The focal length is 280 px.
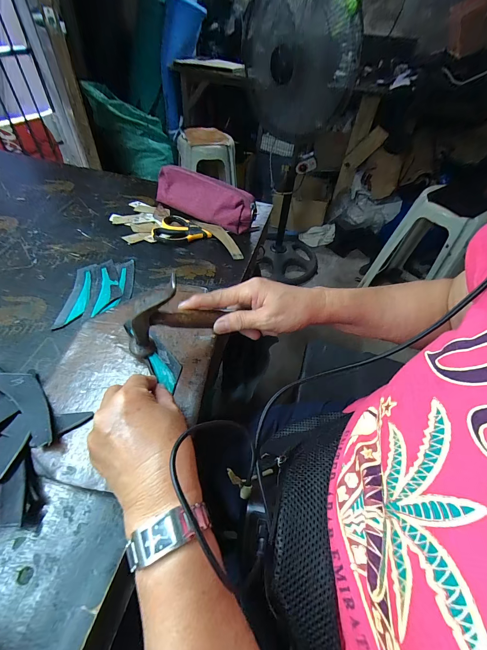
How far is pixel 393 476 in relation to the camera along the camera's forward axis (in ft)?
0.579

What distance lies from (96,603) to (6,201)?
0.726 metres

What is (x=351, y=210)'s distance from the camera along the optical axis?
170.1 cm

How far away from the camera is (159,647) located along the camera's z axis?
6.14 inches

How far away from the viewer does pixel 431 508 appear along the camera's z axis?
149 millimetres

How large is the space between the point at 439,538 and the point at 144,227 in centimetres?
57.9

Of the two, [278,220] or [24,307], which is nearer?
[24,307]

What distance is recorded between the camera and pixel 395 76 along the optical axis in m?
1.367

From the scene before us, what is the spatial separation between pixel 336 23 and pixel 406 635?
6.066ft

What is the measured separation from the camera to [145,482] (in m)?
0.201

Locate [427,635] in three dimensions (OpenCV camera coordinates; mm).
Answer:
(82, 137, 126)

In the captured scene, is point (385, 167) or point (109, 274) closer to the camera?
point (109, 274)

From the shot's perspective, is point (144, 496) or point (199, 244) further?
point (199, 244)

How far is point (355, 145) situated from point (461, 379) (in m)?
1.705

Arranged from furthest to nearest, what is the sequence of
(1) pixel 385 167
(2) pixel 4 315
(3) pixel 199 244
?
1. (1) pixel 385 167
2. (3) pixel 199 244
3. (2) pixel 4 315

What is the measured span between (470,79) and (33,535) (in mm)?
1899

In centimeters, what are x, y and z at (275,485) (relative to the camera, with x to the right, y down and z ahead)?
(3.0, 15.1, 26.8)

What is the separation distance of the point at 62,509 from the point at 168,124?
87.37 inches

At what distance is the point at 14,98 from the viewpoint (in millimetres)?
1589

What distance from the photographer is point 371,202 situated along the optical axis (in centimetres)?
163.4

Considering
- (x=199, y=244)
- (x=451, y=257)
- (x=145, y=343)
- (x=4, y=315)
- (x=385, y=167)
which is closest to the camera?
(x=145, y=343)

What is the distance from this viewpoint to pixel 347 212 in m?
1.715

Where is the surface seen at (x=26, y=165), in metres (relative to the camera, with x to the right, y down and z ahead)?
(-0.533, -0.392, 0.697)
